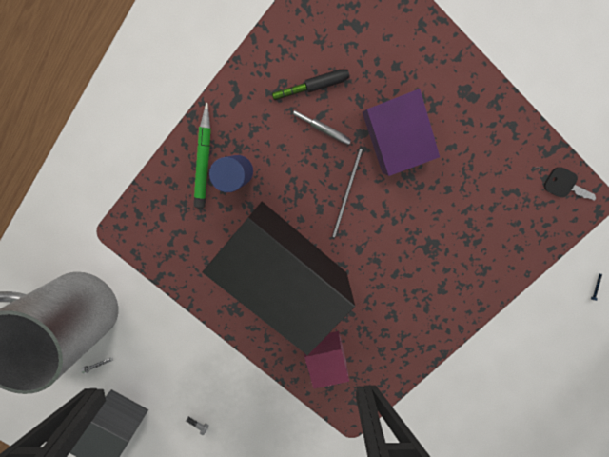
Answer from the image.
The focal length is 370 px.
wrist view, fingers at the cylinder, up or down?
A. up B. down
A
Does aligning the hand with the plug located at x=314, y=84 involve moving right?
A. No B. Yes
B
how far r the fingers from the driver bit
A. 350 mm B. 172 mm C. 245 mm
C
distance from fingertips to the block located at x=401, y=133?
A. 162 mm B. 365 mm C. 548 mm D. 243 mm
D
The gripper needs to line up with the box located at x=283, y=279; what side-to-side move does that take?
7 mm right
